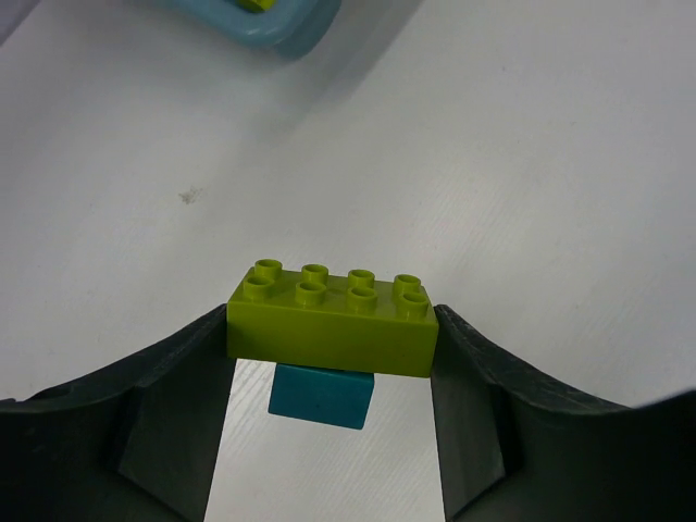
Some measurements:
In actual dimensions, is the green brick at (315, 318) or the cyan lego at (332, 397) shorter in length?
Answer:
the cyan lego
In the photo, compared with the green brick at (315, 318), is the cyan lego at (332, 397) down or up?
Answer:
down
